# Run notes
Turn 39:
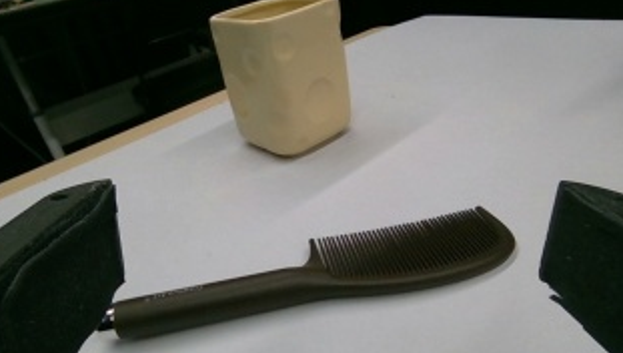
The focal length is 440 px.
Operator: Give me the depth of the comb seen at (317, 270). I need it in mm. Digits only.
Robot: 222
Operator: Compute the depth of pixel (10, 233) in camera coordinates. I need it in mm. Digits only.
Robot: 69
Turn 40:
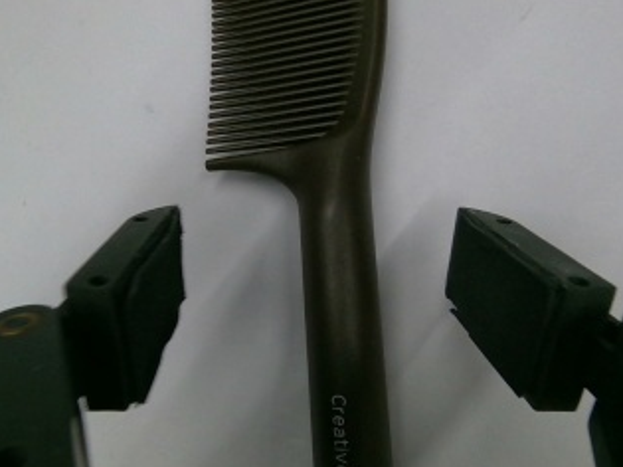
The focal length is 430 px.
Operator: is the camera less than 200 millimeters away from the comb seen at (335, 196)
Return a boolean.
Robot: True
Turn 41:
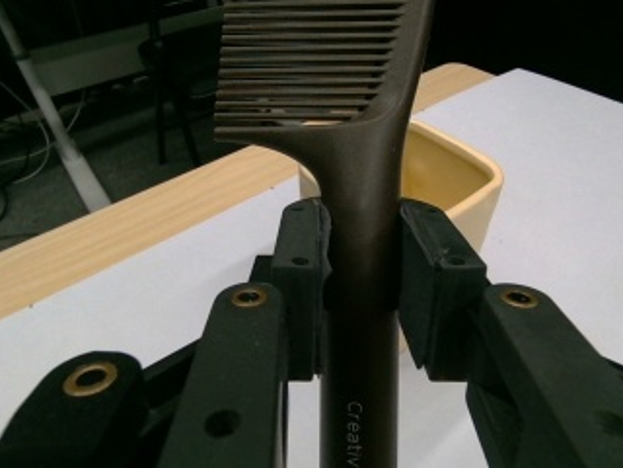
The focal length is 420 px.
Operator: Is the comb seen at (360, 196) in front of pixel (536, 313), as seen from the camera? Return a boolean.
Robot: False
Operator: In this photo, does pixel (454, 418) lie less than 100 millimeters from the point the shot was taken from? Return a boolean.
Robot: False
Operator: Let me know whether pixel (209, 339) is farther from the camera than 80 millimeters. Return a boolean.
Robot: False
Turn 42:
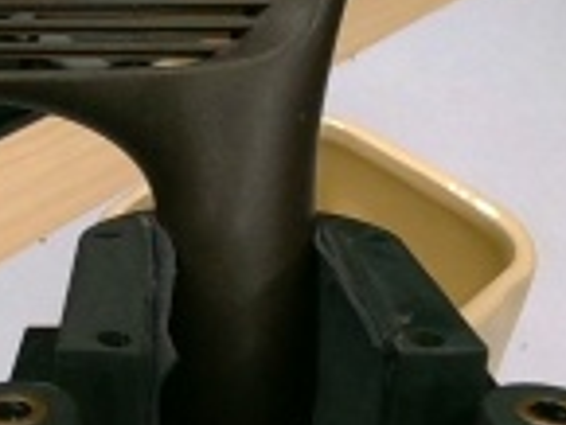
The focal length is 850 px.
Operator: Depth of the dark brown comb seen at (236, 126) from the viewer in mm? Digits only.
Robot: 98
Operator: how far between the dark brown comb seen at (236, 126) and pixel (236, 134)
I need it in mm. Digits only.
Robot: 1
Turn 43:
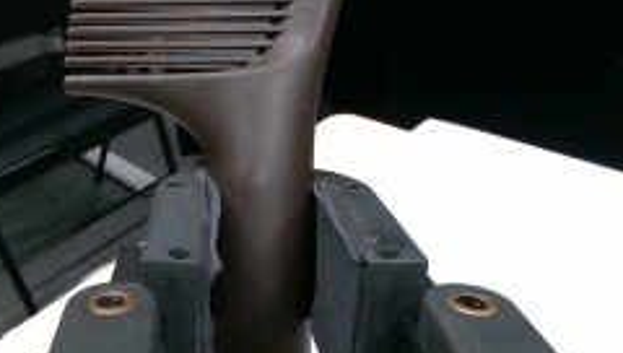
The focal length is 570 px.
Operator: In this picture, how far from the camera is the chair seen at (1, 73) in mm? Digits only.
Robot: 1149
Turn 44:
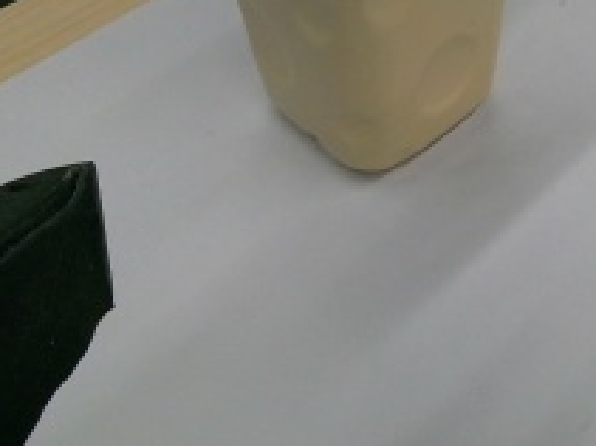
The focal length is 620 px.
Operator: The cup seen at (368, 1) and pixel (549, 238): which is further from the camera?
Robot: pixel (549, 238)
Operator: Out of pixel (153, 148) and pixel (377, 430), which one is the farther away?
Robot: pixel (153, 148)
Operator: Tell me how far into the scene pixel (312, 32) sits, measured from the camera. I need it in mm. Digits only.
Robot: 196
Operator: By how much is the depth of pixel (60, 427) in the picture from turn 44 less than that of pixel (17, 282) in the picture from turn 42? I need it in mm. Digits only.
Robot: 114
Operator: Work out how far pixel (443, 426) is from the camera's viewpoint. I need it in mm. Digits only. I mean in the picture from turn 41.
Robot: 224
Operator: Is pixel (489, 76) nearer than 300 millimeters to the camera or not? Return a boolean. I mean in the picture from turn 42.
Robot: False
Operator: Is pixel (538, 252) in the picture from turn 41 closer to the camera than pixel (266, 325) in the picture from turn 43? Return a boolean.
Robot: False
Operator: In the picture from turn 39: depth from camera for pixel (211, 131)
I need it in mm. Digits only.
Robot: 430
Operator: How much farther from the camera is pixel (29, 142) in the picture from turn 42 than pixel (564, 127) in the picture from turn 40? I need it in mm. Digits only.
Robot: 319
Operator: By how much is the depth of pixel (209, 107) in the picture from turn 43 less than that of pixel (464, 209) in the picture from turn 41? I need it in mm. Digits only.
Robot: 90
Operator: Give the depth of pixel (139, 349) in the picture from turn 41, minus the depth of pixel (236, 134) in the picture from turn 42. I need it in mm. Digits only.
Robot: 166
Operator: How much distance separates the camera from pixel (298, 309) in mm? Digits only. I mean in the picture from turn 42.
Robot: 101
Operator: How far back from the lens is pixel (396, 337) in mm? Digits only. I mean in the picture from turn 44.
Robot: 212
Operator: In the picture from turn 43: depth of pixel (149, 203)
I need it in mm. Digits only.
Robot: 1468
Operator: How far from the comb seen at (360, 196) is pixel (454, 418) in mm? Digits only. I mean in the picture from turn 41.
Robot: 182
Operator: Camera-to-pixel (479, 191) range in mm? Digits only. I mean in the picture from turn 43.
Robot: 465
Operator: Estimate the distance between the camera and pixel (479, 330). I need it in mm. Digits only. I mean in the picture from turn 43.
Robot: 70
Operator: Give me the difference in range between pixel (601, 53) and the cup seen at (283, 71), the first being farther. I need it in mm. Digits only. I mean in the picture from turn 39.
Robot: 138
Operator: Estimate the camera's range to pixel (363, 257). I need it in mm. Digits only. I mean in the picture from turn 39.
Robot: 228
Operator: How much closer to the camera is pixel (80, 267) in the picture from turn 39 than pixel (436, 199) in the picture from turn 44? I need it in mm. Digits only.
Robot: 163
